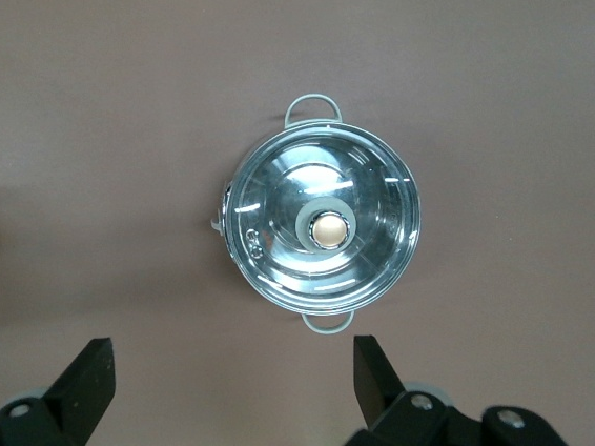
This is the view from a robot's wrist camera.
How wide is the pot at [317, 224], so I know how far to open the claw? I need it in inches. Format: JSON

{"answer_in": 9.5}

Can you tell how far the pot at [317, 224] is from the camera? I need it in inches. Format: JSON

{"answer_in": 17.6}

